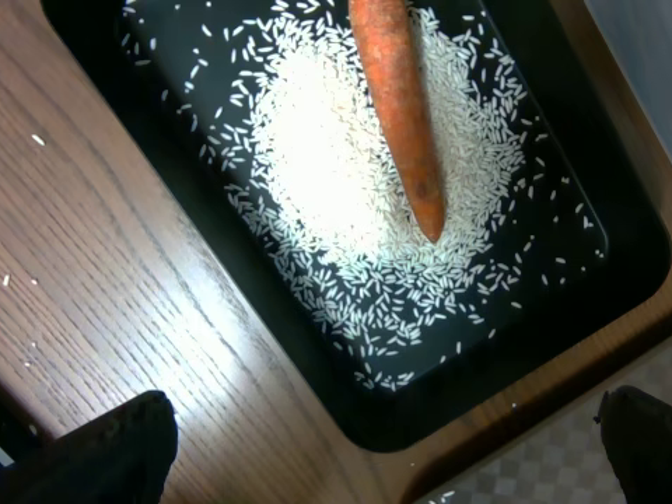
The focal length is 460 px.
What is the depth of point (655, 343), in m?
0.273
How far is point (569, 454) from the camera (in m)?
0.278
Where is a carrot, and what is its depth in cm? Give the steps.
Pixel: (392, 37)
Edge pixels: (381, 124), (428, 112)
Size in pixels = √((428 - 381)² + (124 - 112)²) = 49 px
Physical size ≈ 2.4 cm
Depth = focal length · physical size / size in pixels = 460 · 2.4 / 49 = 22.5 cm
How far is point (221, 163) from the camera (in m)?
0.235
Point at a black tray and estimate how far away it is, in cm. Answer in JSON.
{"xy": [384, 419], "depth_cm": 25.1}
